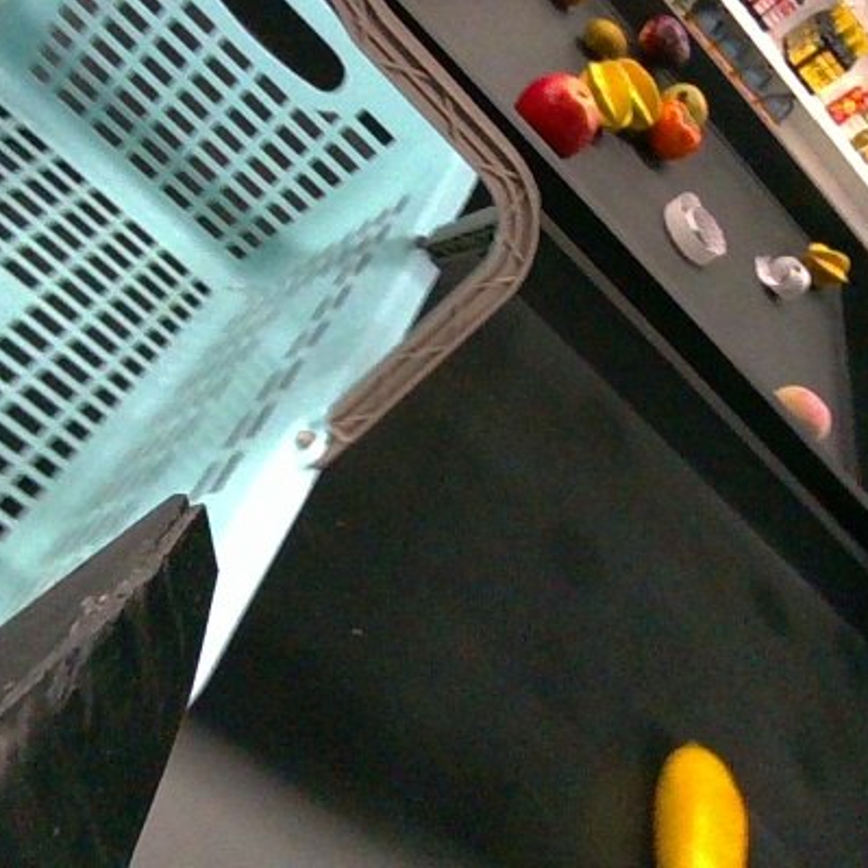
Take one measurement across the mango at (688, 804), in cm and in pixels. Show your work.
Physical size ≈ 6.9 cm
Endpoints: (653, 804), (745, 804)
Apparent size = 745 - 653 = 92 px
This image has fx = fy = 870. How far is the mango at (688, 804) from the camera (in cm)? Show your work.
Depth = focal length * physical size / apparent size = 870 * 6.9 / 92 = 65.2 cm
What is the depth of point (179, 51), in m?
0.493
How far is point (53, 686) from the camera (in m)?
0.068
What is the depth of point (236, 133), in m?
0.516
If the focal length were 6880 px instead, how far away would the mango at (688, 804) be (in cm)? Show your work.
Depth = focal length * physical size / apparent size = 6880 * 6.9 / 92 = 516.0 cm
